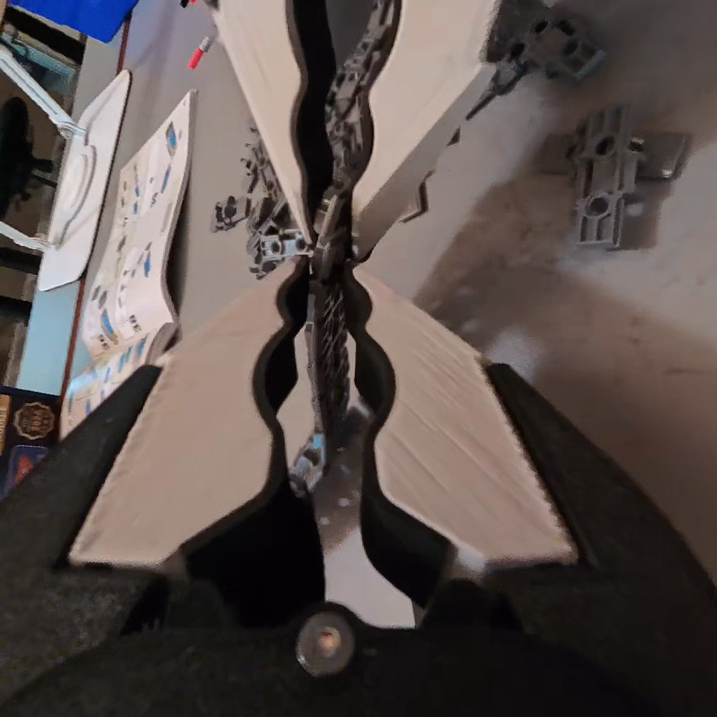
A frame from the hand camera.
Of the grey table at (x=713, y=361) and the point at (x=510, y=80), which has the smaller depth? the grey table at (x=713, y=361)
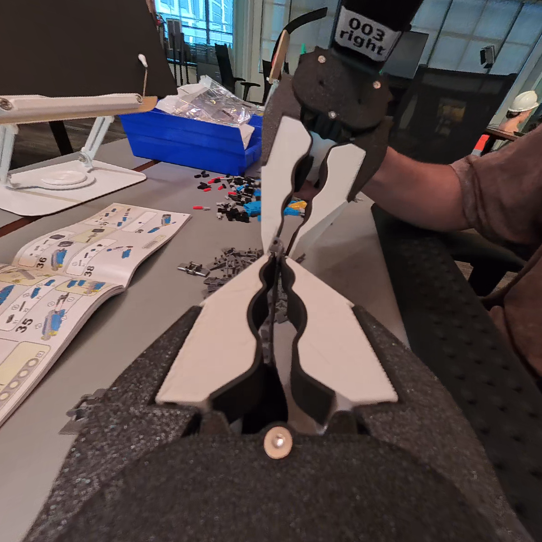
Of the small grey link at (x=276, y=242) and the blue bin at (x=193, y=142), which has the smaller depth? the small grey link
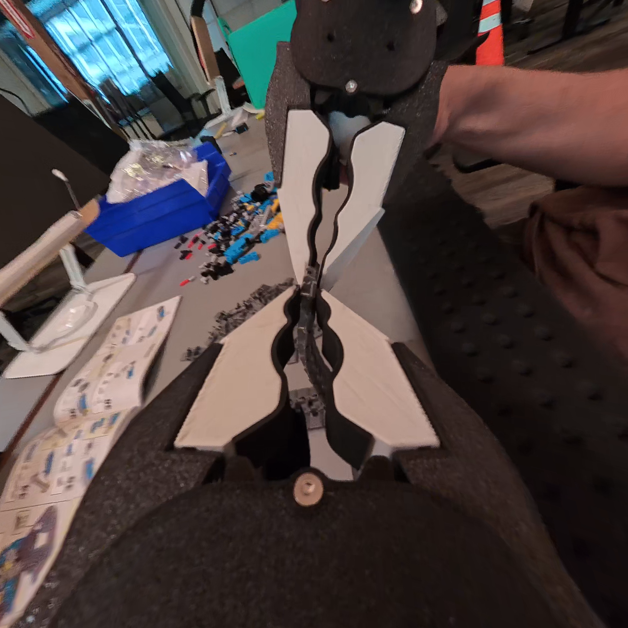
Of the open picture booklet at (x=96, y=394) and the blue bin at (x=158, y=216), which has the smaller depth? the open picture booklet
